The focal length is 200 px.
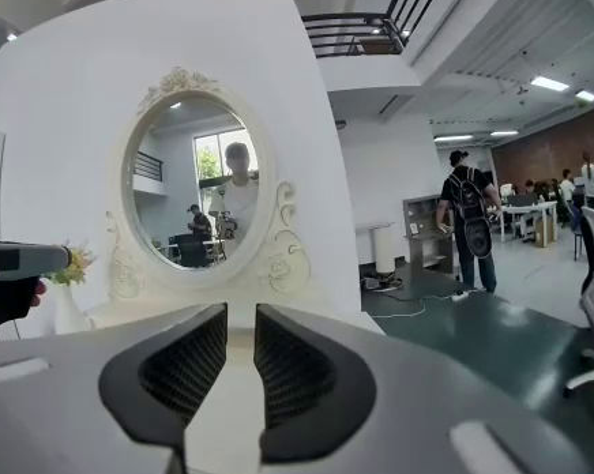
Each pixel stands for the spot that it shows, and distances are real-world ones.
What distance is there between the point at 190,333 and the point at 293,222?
508 mm

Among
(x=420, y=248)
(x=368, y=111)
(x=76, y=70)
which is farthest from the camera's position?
(x=420, y=248)

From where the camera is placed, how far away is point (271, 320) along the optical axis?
9.7 cm

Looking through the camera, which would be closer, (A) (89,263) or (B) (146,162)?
(A) (89,263)

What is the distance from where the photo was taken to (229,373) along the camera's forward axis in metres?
0.41

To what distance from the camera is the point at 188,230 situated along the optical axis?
0.58 metres

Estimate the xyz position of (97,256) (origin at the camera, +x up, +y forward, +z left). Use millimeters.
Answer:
(-96, 501, 665)

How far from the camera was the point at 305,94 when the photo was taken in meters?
0.56

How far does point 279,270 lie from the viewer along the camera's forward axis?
1.870 ft

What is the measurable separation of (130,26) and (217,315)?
3.876 ft

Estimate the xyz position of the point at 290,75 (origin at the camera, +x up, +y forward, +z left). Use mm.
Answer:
(511, 548, -5)

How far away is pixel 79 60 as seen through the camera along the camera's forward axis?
39.1 centimetres

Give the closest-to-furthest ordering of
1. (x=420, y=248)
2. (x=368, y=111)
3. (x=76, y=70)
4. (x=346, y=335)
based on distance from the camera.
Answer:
1. (x=346, y=335)
2. (x=76, y=70)
3. (x=368, y=111)
4. (x=420, y=248)

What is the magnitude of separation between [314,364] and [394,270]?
3628mm

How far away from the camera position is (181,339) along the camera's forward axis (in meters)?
0.07

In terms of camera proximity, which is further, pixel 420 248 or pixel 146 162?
pixel 420 248

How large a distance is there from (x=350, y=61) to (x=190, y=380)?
294.4cm

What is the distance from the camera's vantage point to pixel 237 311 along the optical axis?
53.7 cm

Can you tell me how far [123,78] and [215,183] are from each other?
584 mm

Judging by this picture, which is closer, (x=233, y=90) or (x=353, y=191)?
(x=233, y=90)

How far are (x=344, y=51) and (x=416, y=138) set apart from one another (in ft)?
6.87

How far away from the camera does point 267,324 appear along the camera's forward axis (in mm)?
100

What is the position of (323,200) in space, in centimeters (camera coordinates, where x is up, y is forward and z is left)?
(10.2, 59.9, -7.8)
